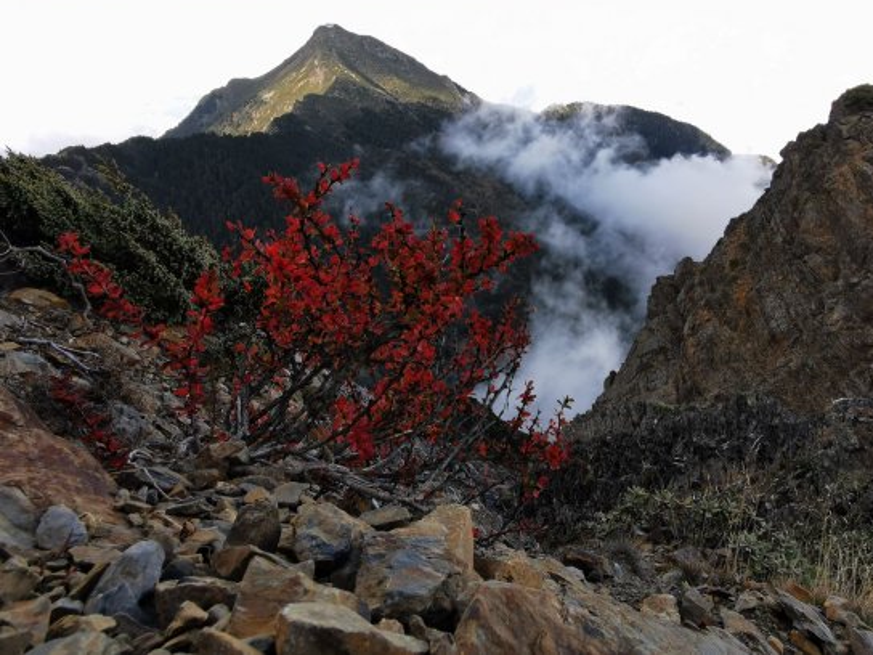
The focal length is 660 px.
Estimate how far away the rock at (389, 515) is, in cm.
430.9
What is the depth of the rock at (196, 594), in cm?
288.3
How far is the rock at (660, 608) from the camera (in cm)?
456.6
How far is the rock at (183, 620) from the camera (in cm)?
266.6
